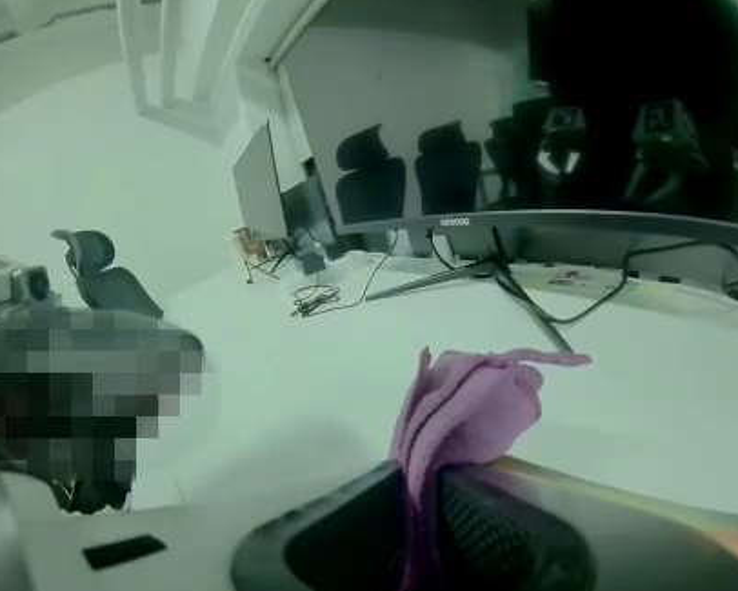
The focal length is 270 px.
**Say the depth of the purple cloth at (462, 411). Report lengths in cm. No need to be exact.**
10

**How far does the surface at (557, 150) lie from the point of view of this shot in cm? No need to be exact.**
19

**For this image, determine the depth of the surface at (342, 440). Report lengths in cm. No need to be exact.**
20

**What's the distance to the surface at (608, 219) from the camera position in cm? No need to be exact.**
17

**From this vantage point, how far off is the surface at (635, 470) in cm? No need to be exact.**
9

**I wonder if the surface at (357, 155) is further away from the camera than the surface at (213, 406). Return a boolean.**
True

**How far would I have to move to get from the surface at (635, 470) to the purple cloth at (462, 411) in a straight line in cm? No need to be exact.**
13

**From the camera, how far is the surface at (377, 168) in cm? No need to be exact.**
38

